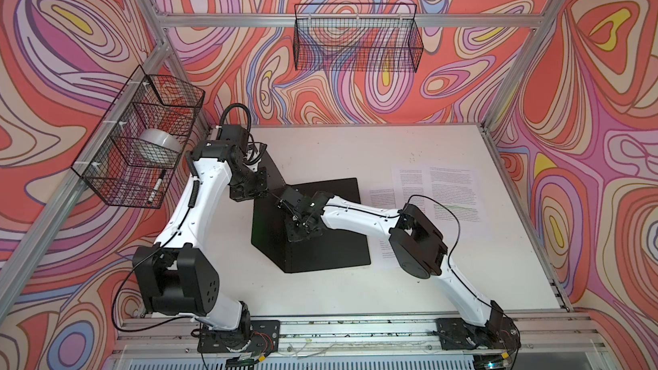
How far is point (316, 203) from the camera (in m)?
0.694
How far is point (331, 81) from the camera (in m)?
1.133
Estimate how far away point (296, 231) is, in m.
0.821
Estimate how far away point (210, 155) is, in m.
0.559
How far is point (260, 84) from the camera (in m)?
1.131
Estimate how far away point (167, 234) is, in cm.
44.3
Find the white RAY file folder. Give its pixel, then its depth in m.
(351, 247), 0.901 m
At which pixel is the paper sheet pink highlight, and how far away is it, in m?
(382, 197), 1.020 m
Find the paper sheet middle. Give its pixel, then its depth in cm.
(412, 185), 105.6 cm
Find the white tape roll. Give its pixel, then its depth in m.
(161, 138), 0.752 m
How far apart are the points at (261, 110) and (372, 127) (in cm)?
47.6
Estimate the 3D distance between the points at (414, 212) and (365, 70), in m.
0.671
